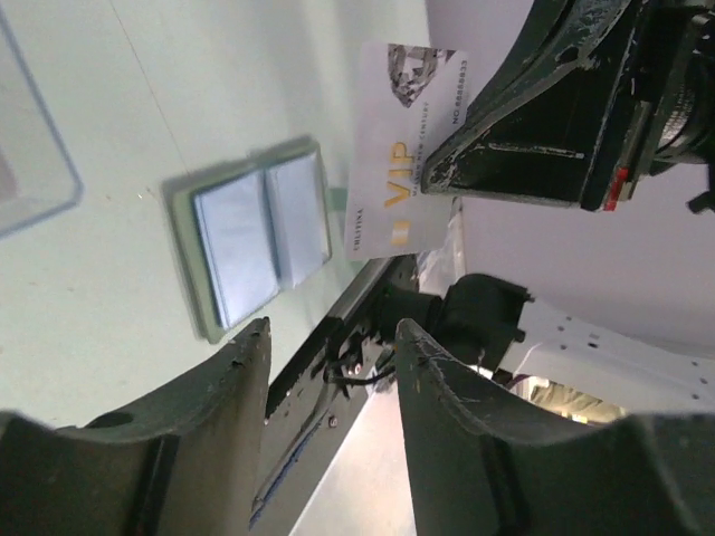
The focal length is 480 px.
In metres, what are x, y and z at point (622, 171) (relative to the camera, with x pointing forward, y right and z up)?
(0.216, 0.117, 0.043)

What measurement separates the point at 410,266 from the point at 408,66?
414 mm

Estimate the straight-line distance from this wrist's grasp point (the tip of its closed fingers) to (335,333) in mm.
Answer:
308

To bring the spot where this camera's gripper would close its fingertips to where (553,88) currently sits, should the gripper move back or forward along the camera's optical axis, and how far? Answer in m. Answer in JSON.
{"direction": "forward", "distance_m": 0.060}

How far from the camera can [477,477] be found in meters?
0.065

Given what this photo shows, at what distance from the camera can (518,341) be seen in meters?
0.438

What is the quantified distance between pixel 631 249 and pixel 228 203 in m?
0.616

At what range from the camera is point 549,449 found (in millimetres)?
44

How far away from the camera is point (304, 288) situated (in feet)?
1.352

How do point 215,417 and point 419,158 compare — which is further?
point 419,158

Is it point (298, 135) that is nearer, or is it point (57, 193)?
point (57, 193)

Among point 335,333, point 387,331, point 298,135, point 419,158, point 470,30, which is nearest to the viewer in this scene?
point 419,158

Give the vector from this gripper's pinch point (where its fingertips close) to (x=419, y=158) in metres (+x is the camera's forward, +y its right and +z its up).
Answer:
(0.053, 0.033, 0.065)

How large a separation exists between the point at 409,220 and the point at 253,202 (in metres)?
0.155

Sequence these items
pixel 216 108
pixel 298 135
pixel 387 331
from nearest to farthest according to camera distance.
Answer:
pixel 216 108 → pixel 298 135 → pixel 387 331

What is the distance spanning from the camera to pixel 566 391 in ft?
1.583

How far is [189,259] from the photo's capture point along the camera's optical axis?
0.288 meters

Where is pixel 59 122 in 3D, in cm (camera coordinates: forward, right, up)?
(21.7, -13.9, 6.8)

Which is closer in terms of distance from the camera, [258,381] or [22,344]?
[258,381]

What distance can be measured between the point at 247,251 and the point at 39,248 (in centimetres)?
13.5

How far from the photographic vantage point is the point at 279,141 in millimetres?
361

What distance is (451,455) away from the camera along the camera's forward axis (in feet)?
0.260

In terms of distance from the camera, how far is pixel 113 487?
50 millimetres

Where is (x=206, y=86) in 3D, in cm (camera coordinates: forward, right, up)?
(29.2, -9.4, 11.2)

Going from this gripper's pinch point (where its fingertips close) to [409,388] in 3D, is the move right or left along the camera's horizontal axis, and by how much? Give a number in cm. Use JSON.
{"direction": "right", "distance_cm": 2.1}

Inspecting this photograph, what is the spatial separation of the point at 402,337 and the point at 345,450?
1.349 feet

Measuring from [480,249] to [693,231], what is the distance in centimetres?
28.8
